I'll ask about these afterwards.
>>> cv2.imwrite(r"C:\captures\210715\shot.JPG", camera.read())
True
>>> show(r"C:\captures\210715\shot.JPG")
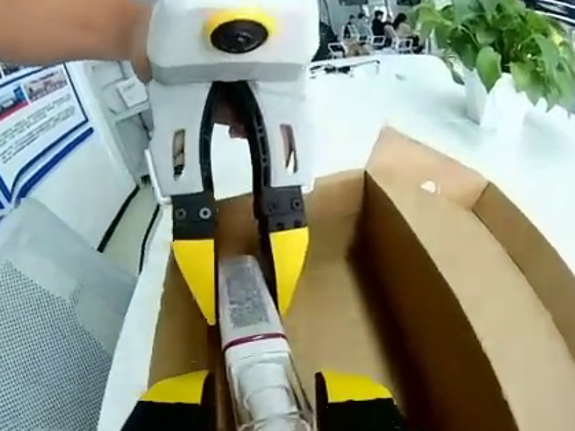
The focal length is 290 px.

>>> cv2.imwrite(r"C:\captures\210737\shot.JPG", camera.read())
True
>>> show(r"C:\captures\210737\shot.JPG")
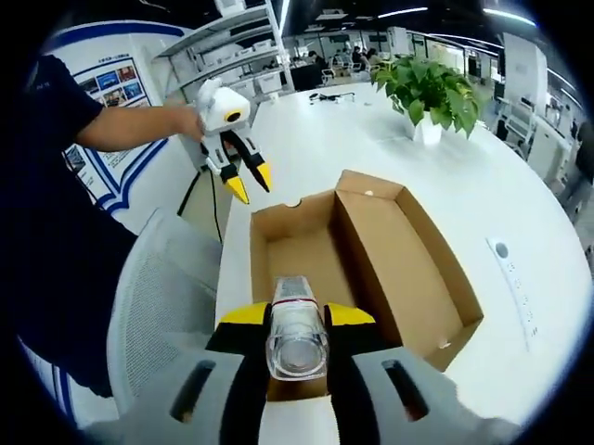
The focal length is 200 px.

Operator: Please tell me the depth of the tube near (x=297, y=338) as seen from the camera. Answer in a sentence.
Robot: I'd say 6.9 centimetres.
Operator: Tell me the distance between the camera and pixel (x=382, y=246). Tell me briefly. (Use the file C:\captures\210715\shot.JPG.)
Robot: About 21.6 centimetres from the camera.
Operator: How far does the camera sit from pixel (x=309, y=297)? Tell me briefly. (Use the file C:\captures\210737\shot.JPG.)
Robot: 11.3 centimetres.
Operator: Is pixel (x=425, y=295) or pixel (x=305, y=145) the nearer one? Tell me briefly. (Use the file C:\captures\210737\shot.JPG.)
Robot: Should be pixel (x=425, y=295).
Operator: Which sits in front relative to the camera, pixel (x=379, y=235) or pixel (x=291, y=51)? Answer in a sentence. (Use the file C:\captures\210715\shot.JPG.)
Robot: Pixel (x=291, y=51) is in front.
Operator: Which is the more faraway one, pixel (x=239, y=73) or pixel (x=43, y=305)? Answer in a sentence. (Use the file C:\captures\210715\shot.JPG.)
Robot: That's pixel (x=43, y=305).
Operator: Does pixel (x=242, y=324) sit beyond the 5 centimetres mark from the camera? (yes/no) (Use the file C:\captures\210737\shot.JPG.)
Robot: Yes
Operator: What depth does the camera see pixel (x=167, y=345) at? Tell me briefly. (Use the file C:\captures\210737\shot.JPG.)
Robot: Maybe 22.0 centimetres.
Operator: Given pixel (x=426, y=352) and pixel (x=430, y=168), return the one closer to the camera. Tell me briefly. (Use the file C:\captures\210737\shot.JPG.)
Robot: Looks like pixel (x=426, y=352).
